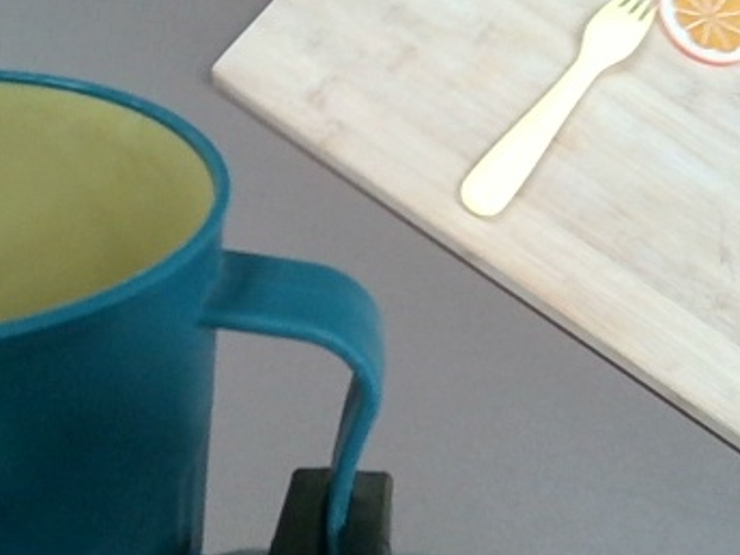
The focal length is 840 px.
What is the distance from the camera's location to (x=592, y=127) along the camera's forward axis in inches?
16.07

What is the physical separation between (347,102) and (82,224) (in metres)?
0.262

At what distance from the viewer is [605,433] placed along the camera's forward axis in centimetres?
38.4

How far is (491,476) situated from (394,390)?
5.7cm

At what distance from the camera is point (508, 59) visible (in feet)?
1.364

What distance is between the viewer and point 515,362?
1.281ft

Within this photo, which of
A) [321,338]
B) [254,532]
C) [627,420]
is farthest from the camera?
[627,420]

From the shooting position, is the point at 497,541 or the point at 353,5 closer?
the point at 497,541

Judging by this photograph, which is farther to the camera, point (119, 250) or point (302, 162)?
point (302, 162)

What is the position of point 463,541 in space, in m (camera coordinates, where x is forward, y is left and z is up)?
(0.367, -0.041, -0.114)

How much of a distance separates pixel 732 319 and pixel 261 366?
22.0 centimetres

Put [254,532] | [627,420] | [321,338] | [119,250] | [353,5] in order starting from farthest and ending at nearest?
[353,5] > [627,420] > [254,532] > [119,250] > [321,338]

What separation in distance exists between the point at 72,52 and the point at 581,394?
300mm

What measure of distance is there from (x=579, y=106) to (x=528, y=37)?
0.148ft

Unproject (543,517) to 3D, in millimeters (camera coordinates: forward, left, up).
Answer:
(372, -77, -106)

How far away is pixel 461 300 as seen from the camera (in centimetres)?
39.6

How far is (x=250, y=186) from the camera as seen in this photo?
40.4cm

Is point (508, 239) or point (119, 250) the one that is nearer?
point (119, 250)

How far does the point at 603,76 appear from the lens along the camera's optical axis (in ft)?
1.367

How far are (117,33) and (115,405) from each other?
14.01 inches

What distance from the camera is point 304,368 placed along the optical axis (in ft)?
1.252

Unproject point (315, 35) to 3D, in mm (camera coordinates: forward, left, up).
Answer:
(410, 27, 120)

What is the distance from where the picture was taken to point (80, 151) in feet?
0.490
